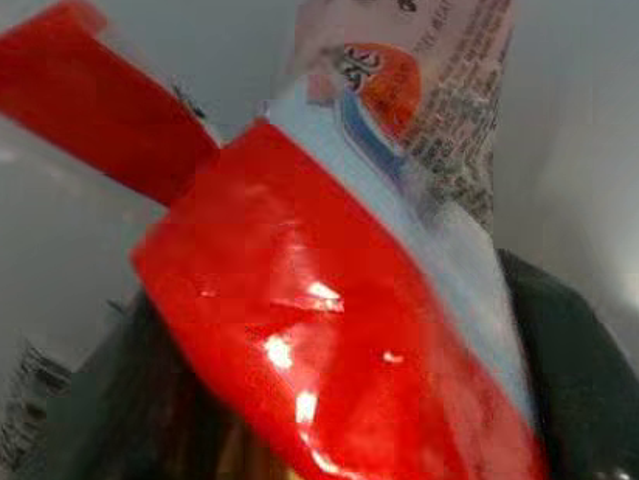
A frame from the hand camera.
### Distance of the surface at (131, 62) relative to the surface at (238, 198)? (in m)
0.038

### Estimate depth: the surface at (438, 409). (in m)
0.058

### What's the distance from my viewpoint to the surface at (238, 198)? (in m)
0.063

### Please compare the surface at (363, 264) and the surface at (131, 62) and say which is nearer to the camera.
surface at (363, 264)

